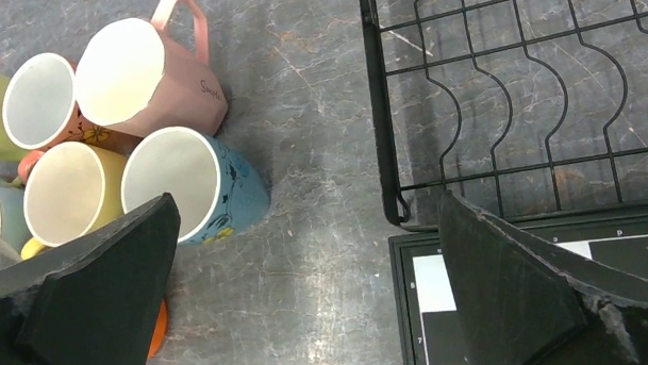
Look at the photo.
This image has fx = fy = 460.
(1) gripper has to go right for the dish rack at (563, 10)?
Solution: Yes.
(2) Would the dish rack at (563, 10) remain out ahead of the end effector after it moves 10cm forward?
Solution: Yes.
